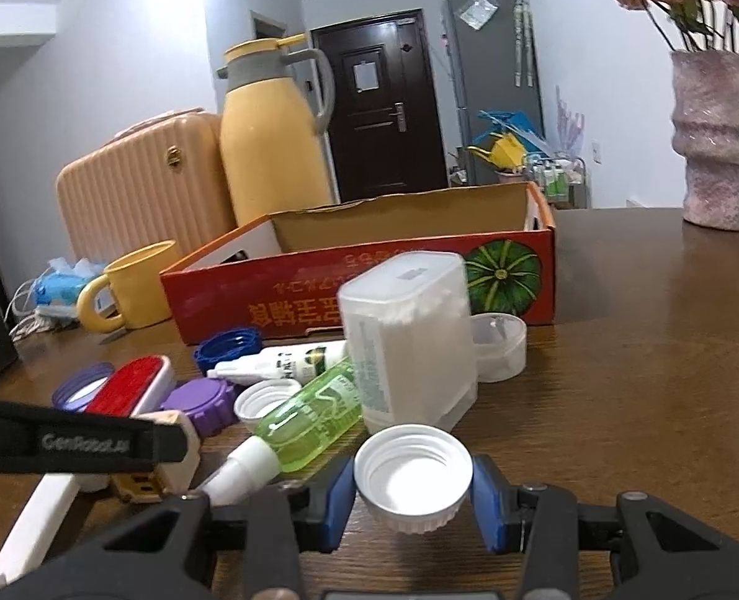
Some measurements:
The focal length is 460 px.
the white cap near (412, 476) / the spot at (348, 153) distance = 4.87 meters
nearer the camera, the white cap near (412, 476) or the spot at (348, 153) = the white cap near (412, 476)
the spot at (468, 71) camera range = 2.75 meters
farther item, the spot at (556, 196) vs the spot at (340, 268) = the spot at (556, 196)
